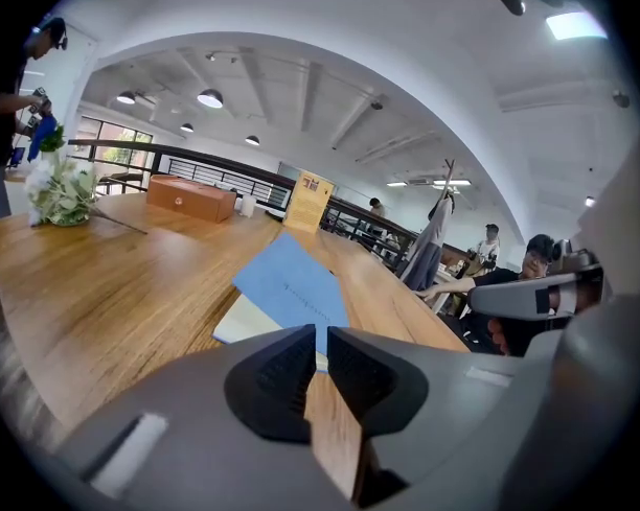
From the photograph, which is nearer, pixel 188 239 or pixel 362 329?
pixel 362 329

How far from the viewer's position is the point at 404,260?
1.235m

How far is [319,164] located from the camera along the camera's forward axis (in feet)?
19.101

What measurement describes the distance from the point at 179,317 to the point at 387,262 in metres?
2.009

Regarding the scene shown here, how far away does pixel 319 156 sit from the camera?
563.6cm

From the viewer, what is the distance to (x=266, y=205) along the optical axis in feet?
3.828

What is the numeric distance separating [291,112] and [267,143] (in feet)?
5.234

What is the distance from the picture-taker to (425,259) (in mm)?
1079

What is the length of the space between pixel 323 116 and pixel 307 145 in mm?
1528

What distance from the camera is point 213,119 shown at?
398.7cm

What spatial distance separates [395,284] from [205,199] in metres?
0.621

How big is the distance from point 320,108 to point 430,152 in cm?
338.2

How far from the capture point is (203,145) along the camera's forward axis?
14.727ft

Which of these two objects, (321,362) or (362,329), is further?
(362,329)

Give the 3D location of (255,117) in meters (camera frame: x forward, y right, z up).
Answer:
(4.296, -2.325, 5.000)

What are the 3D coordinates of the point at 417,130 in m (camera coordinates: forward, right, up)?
(2.860, 2.431, 3.074)

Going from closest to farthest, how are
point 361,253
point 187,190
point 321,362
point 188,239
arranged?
point 321,362
point 188,239
point 187,190
point 361,253

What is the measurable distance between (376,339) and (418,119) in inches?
178.89

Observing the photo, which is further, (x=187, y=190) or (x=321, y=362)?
(x=187, y=190)

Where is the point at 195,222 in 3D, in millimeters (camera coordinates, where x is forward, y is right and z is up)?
(334, -320, 84)

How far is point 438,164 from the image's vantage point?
3607 mm

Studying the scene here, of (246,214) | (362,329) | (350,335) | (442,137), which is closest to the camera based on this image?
(350,335)

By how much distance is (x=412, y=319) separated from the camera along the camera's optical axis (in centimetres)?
30.0
